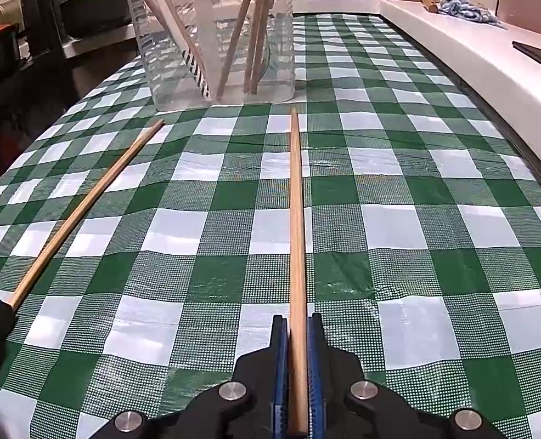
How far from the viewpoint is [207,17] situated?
0.250m

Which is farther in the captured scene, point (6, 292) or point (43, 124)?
point (43, 124)

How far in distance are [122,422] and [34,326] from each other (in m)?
0.119

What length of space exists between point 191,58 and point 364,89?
167 millimetres

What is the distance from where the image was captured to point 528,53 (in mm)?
270

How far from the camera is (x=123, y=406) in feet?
0.351

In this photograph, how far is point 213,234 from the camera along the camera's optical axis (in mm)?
176

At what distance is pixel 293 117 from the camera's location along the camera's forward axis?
0.869 ft

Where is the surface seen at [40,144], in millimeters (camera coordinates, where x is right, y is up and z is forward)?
(-265, 91, 316)

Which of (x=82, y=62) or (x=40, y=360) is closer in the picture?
(x=40, y=360)

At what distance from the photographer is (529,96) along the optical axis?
0.175 meters

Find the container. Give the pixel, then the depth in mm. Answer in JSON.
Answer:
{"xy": [217, 23], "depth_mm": 253}

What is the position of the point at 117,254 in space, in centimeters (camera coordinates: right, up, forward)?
(-8.4, -1.8, 16.9)

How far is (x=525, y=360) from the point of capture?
101 millimetres

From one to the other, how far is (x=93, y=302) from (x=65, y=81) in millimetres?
888

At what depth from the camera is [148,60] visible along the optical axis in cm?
28.4

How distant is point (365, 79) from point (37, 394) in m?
0.372

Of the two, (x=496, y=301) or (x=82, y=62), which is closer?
(x=496, y=301)
